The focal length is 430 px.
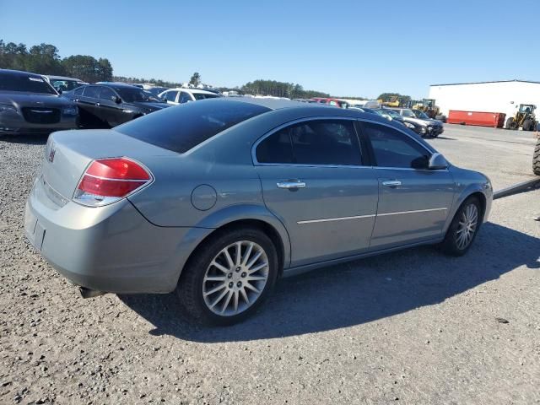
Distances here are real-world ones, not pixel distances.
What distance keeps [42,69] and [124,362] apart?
2614 inches

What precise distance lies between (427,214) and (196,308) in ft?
8.59

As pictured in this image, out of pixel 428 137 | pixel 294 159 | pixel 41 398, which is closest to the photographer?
pixel 41 398

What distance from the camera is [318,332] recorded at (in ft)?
10.3

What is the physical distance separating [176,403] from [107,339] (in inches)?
29.7

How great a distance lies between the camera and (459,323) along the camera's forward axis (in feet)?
11.4

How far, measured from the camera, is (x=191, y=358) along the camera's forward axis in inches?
105

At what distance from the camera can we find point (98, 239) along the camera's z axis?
2471 millimetres

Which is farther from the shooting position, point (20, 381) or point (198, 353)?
point (198, 353)

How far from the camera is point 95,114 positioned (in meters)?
12.4

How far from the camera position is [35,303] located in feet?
10.1

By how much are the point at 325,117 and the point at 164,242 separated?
1793 mm

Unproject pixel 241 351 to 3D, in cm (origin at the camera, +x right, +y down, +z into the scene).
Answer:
(-18, 97, 280)

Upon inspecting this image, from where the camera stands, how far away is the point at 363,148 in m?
3.87

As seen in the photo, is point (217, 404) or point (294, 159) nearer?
point (217, 404)

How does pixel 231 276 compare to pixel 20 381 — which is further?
pixel 231 276

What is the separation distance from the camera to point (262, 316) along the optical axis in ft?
10.7

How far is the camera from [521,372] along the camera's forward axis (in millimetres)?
2900

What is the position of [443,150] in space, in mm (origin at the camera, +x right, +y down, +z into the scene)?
(7169, -2146, 17703)

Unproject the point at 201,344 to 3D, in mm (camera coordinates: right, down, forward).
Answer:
(-453, 936, 2818)

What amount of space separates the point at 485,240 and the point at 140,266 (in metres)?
4.92

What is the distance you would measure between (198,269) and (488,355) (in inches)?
84.9

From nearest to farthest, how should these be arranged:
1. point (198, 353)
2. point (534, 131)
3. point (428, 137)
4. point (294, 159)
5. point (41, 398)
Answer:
point (41, 398) → point (198, 353) → point (294, 159) → point (428, 137) → point (534, 131)
